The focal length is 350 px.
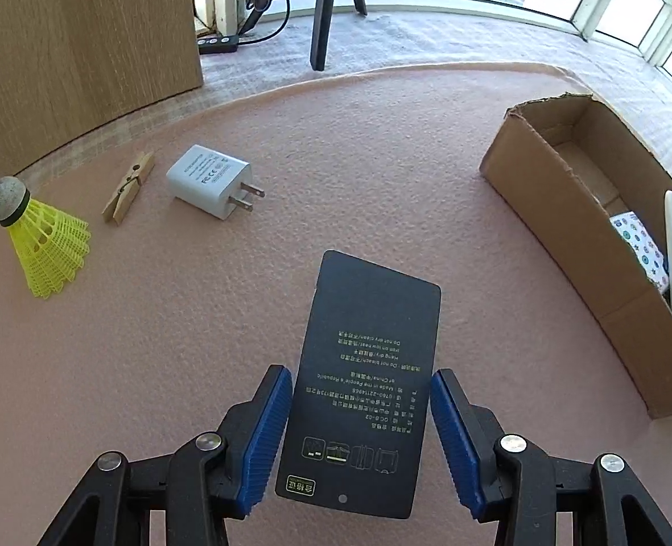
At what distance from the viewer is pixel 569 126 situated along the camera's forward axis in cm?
26.1

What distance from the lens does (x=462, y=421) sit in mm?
84

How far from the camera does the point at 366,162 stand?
9.33 inches

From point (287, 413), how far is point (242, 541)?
85 mm

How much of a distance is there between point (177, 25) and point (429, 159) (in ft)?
0.781

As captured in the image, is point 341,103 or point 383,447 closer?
point 383,447

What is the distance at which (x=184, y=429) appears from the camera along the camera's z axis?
5.81 inches

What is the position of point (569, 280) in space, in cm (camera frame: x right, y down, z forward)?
(16.3, 0.5, 20.6)

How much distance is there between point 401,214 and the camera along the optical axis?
21.8 cm

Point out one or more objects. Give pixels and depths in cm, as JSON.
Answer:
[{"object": "pink mat", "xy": [302, 178], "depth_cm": 22.4}]

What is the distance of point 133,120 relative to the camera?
24.5 cm

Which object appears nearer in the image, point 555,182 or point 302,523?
point 302,523

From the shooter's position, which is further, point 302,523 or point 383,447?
point 302,523

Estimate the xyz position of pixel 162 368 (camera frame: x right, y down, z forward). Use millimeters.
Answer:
(-90, 48, 160)

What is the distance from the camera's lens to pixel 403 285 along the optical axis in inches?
5.12

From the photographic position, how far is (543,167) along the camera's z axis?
18.8 centimetres

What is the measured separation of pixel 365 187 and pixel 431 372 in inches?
5.65

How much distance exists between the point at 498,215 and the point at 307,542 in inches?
9.19
